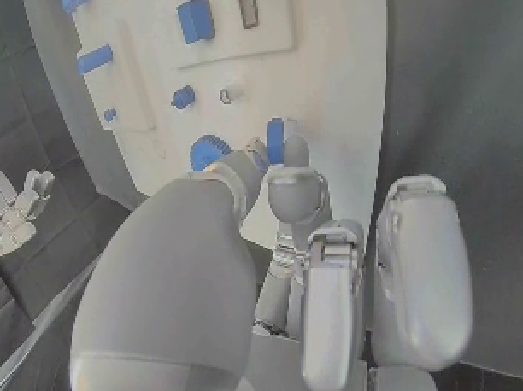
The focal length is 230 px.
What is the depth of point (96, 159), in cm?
49.5
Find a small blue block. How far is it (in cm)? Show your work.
Location: (197, 17)
Edges: (191, 0), (201, 39)
Span in the image = sqrt((201 - 191)^2 + (39 - 0)^2) = 40 px
Physical span ≈ 2.2 cm
Distance from the camera = focal length * physical span / span in the image = 230 * 2.2 / 40 = 12.7 cm
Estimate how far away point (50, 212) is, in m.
0.92
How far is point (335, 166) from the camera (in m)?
0.15
